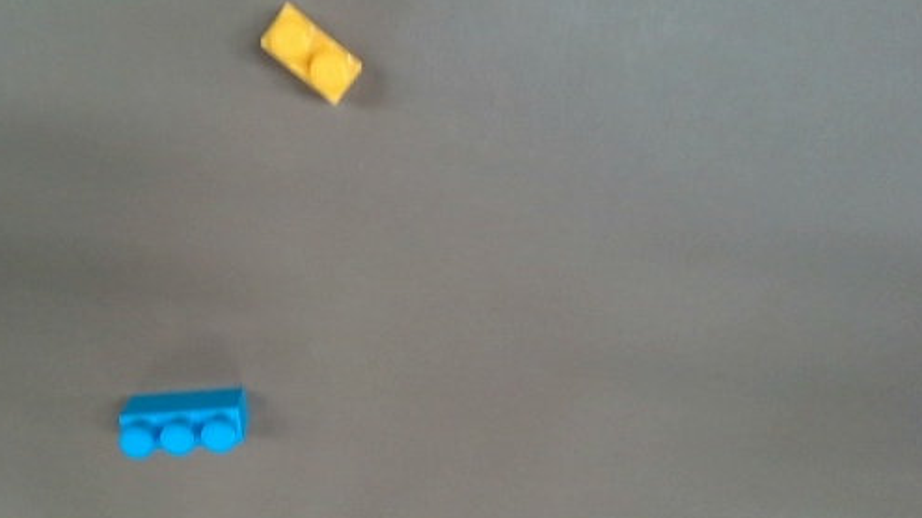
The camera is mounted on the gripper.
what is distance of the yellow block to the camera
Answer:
about 45.4 centimetres
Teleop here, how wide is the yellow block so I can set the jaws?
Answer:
about 3.4 centimetres
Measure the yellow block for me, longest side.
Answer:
about 6.1 centimetres
